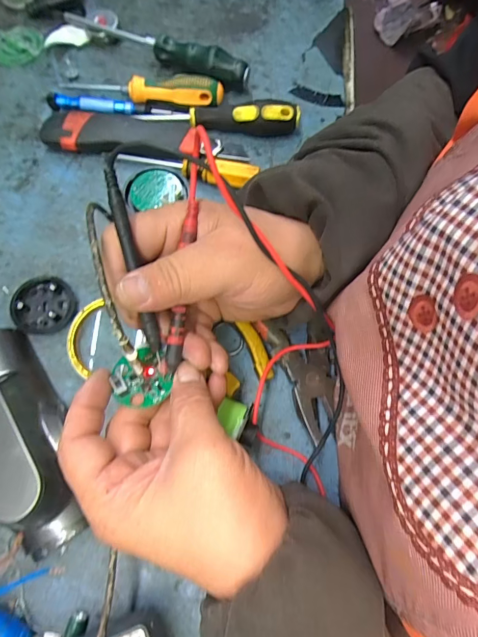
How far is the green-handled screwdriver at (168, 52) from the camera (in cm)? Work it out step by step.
Opposite edges: (65, 13), (248, 77)
Actual size parallel to the image plane ≈ 19.4 cm
Apparent size = sqrt((248 - 65)^2 + (77 - 13)^2) = 194 px
Focal length ≈ 390 px
Depth = focal length * actual size / apparent size = 390 * 19.4 / 194 = 39.0 cm
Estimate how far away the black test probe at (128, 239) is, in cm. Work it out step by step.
Opposite edges: (109, 156), (154, 355)
Actual size parallel to the image plane ≈ 11.1 cm
Apparent size = sqrt((154 - 109)^2 + (355 - 156)^2) = 204 px
Depth = focal length * actual size / apparent size = 390 * 11.1 / 204 = 21.2 cm
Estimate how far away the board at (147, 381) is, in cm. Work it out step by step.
Opposite edges: (110, 377), (173, 377)
Actual size parallel to the image plane ≈ 3.8 cm
Apparent size = 173 - 110 = 63 px
Depth = focal length * actual size / apparent size = 390 * 3.8 / 63 = 23.5 cm
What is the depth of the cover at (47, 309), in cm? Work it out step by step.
Opposite edges: (9, 305), (78, 305)
Actual size parallel to the image plane ≈ 5.5 cm
Apparent size = 78 - 9 = 69 px
Depth = focal length * actual size / apparent size = 390 * 5.5 / 69 = 31.1 cm
